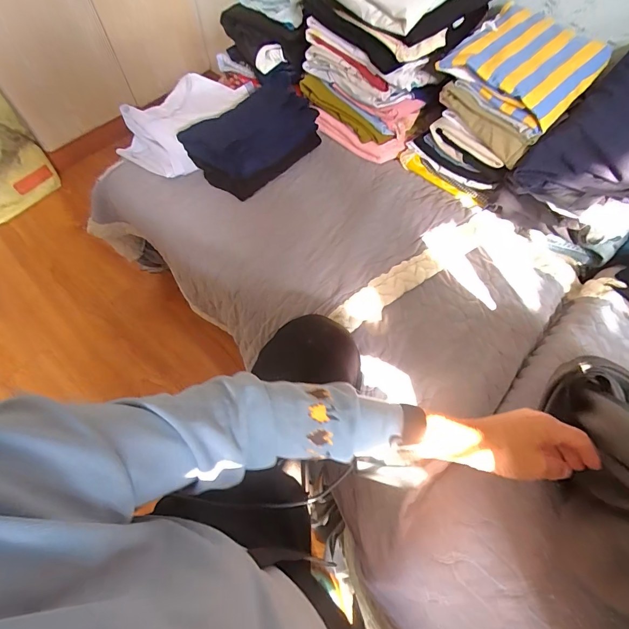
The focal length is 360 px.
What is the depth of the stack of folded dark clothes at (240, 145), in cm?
70.8
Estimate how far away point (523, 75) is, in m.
0.579
